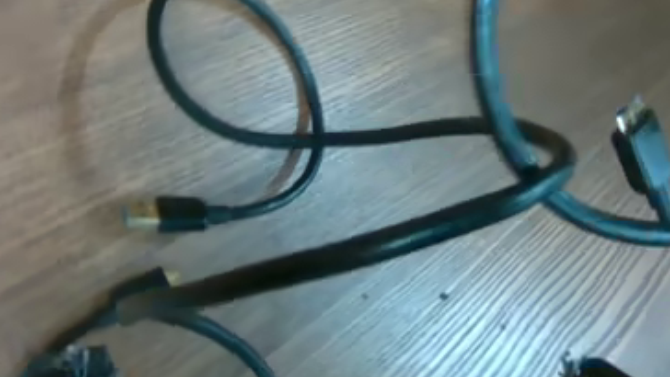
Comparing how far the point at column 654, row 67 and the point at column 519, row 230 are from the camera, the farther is the point at column 654, row 67.
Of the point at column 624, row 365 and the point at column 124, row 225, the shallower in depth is the point at column 124, row 225.
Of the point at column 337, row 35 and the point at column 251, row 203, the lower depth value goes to the point at column 251, row 203.
